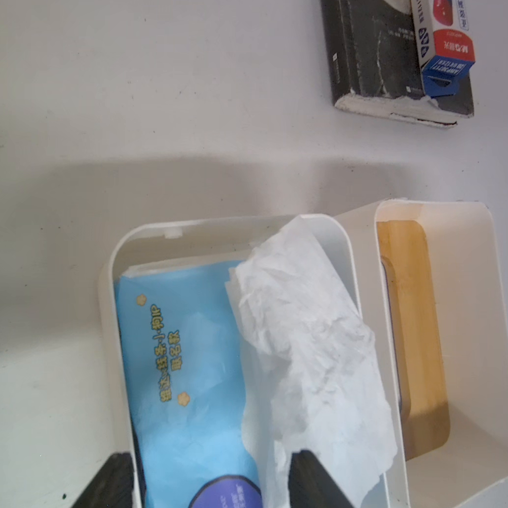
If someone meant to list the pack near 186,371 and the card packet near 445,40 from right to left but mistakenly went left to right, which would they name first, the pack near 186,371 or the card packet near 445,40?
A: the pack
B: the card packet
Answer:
A: the pack
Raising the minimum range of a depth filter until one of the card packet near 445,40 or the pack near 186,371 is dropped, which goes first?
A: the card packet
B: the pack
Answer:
B: the pack
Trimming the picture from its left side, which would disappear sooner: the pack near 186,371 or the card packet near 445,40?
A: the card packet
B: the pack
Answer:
B: the pack
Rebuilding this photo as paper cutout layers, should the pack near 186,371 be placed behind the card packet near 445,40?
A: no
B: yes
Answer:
A: no
